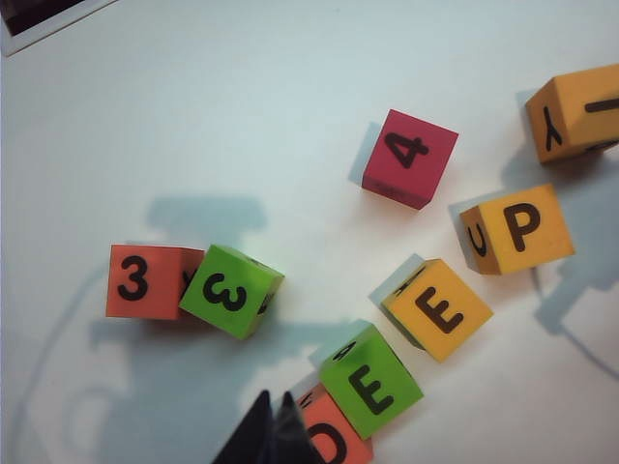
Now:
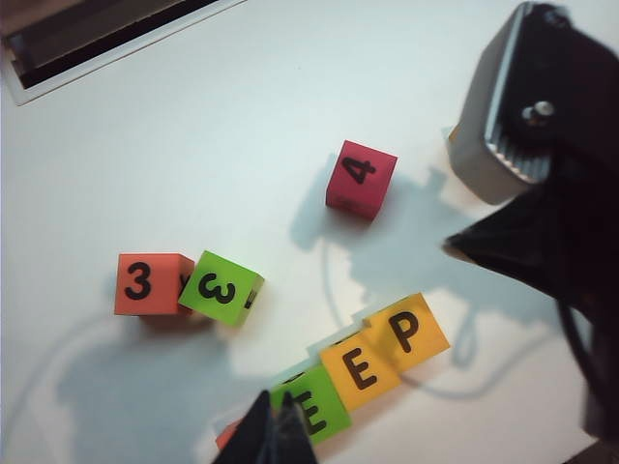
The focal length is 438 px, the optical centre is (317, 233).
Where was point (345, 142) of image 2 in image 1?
[391, 112]
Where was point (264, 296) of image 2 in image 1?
[284, 295]
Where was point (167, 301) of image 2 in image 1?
[167, 303]
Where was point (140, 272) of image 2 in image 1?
[136, 267]
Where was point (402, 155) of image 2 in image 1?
[464, 130]
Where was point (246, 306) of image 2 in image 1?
[259, 312]
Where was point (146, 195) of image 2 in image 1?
[149, 169]
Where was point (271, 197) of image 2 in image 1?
[296, 176]
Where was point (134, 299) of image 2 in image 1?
[129, 299]
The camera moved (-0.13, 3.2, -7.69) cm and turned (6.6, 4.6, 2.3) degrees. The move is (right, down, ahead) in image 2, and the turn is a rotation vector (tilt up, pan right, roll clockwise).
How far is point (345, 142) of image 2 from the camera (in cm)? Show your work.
In image 1: (391, 112)
Lens distortion: small
Corrected for the turn = (391, 112) rotated by (-6.6, -4.6, -2.3) degrees = (350, 164)
Parallax in y = 164 - 142 = 22 px
Pixels from centre = 164 - 233 = -69 px
Depth = (focal length * move down - pixels from centre * move ahead) / parallax = (438 * 3.2 - (-69) * (-7.69)) / 22 = (1401.6 - 530.61) / 22 = 870.99 / 22 = 39.6 cm
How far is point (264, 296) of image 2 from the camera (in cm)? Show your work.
In image 1: (284, 295)
Lens distortion: small
Corrected for the turn = (284, 295) rotated by (-6.6, -4.6, -2.3) degrees = (251, 350)
Parallax in y = 350 - 296 = 54 px
Pixels from centre = 350 - 233 = 117 px
Depth = (focal length * move down - pixels from centre * move ahead) / parallax = (438 * 3.2 - 117 * (-7.69)) / 54 = (1401.6 - (-899.73)) / 54 = 2301.33 / 54 = 42.6 cm
